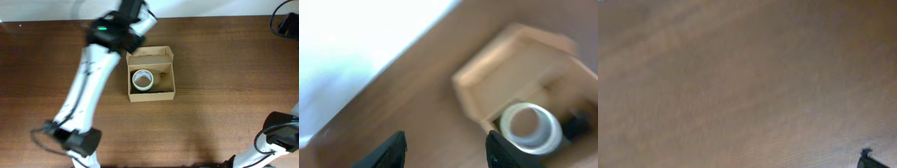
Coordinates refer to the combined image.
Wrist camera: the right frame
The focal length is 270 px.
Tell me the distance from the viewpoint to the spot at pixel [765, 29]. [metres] Depth: 0.437 metres.
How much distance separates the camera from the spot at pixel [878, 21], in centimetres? Roughly 42.6 centimetres from the viewpoint.
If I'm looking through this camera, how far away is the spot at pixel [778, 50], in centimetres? 43.0 centimetres from the camera.
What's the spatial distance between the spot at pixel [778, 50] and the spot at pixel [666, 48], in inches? My estimate is 7.4 inches.
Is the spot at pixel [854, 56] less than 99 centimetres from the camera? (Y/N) Y.
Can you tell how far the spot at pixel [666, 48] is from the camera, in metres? Approximately 0.445 metres.
